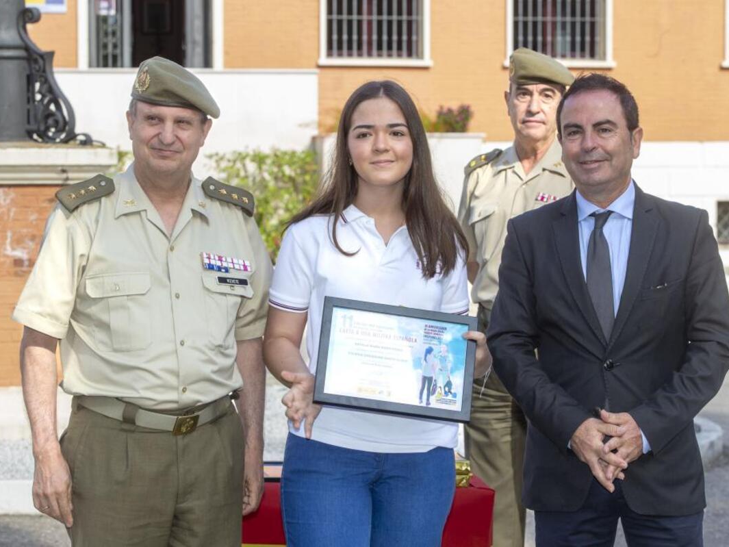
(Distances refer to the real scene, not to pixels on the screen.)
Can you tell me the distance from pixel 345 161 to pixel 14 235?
4.95 metres

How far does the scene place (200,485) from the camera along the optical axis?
12.2 ft

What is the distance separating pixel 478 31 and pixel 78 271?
54.1 feet

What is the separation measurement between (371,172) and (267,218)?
1269 cm

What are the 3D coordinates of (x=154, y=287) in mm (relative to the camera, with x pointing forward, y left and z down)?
(3694, 611, 40)

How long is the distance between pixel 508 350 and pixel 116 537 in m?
1.24

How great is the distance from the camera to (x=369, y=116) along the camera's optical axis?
148 inches

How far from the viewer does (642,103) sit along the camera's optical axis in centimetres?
2008

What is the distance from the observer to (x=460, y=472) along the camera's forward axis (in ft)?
14.0

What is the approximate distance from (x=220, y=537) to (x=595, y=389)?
118 centimetres

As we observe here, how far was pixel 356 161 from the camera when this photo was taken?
3789 millimetres

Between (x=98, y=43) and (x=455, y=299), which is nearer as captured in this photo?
(x=455, y=299)

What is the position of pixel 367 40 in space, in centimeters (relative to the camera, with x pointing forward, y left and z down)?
(1950, -5, -358)

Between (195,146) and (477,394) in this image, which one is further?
(477,394)

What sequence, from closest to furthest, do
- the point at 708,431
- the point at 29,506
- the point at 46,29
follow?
1. the point at 29,506
2. the point at 708,431
3. the point at 46,29

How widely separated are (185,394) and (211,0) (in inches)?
626

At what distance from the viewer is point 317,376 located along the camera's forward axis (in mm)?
3540

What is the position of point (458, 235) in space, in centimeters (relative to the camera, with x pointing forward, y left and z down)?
(390, -29, -12)

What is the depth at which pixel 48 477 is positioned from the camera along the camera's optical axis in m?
3.55

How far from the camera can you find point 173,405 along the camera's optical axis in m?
3.65

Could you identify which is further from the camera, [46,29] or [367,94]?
[46,29]

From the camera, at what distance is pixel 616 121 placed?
3.68 metres

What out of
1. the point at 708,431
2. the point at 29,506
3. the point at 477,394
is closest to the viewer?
the point at 477,394
